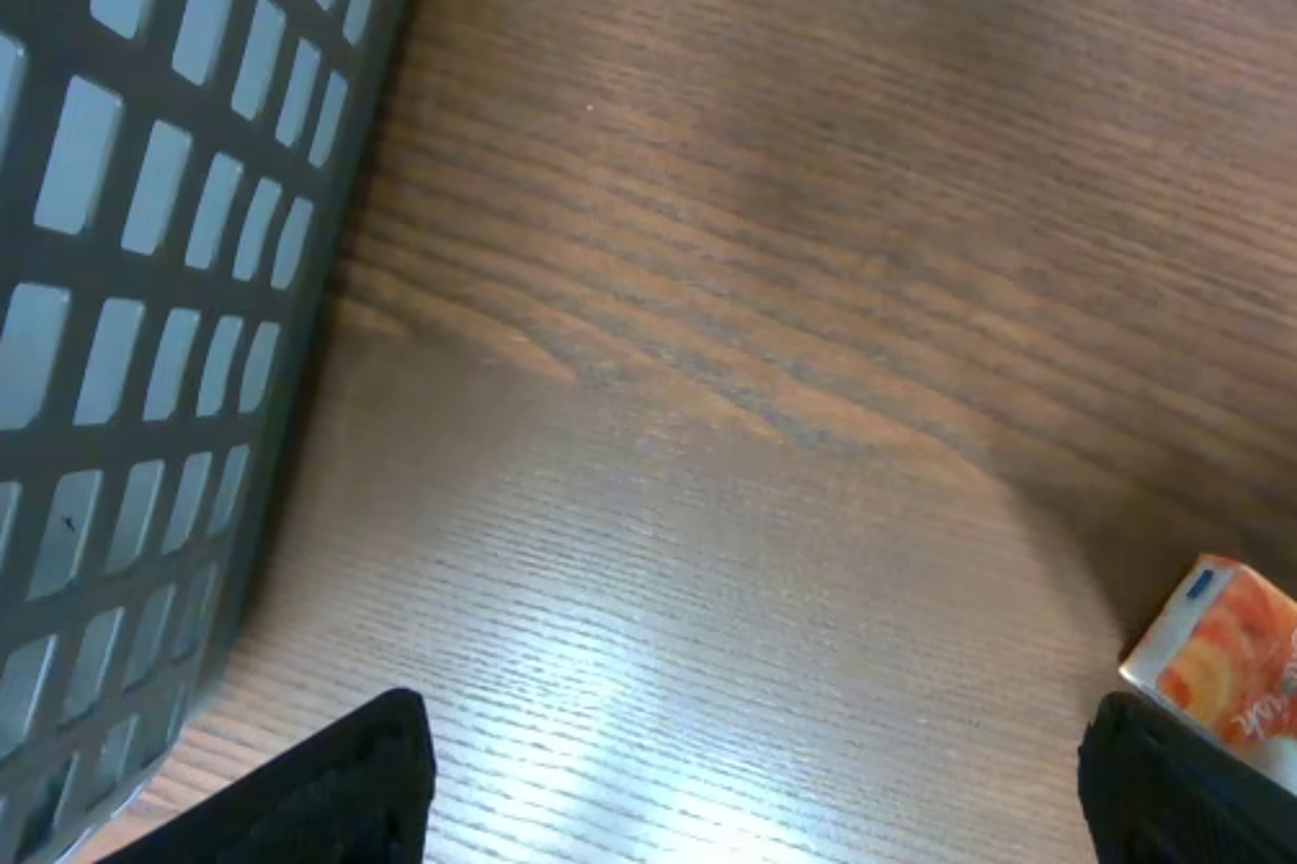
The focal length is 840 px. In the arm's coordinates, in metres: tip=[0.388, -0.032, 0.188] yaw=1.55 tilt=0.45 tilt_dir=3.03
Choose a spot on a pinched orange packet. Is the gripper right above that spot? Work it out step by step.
Pinched orange packet: pixel (1236, 658)
Spot straight below the gripper: (721, 534)
Error right in the image ~ 0.166 m
Error up in the image ~ -0.035 m
Image right, in the arm's axes = (cos(yaw), sin(yaw)) = (cos(1.55), sin(1.55)) = (0.021, 1.000)
Image up, in the arm's axes = (-sin(yaw), cos(yaw)) = (-1.000, 0.021)
Move = error right * image right + error up * image up = 0.166 * (0.021, 1.000) + (-0.035) * (-1.000, 0.021) = (0.038, 0.165) m
New position = tip + move = (0.388, -0.032) + (0.038, 0.165) = (0.426, 0.133) m
Distance to move = sqrt(0.038**2 + 0.165**2) = 0.169 m
Lined up (within 0.02 m)? 0.169 >= 0.02, so no
